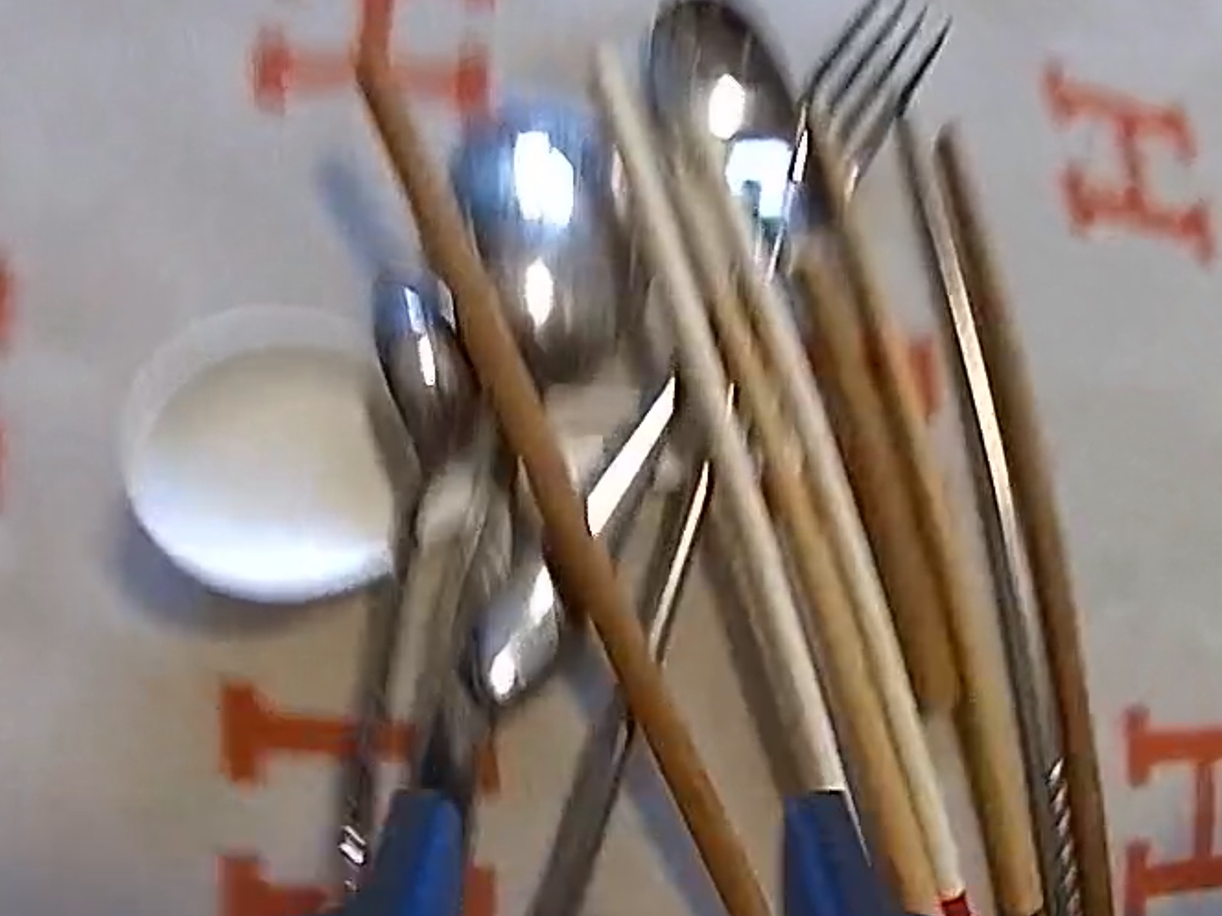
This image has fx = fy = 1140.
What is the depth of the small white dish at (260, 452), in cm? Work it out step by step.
Real size ≈ 4.6 cm
Edge pixels: (229, 309), (279, 606)
Size in pixels = √((279 − 229)² + (606 − 309)²) = 301 px
Depth = focal length × real size / size in pixels = 1140 × 4.6 / 301 = 17.4 cm
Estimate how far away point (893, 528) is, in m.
0.203
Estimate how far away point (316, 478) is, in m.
0.173
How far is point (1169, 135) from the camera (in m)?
0.244
